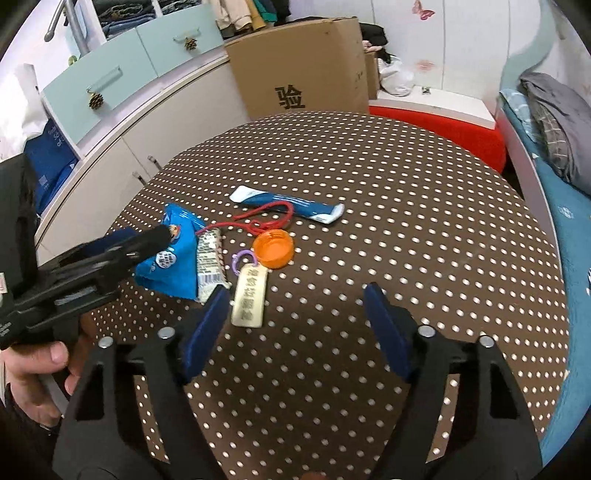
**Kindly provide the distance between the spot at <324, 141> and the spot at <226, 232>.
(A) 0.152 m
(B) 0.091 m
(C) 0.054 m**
(A) 0.152 m

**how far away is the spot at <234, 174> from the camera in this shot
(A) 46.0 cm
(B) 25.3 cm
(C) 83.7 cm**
(B) 25.3 cm

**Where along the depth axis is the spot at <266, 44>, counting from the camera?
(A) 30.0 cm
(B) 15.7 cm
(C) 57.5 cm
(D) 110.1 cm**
(C) 57.5 cm

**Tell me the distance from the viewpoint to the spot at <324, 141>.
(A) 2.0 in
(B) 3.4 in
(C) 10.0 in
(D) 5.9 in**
(C) 10.0 in

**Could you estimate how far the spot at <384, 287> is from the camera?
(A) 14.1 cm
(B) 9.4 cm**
(A) 14.1 cm

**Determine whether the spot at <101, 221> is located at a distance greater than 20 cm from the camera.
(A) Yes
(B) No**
(A) Yes

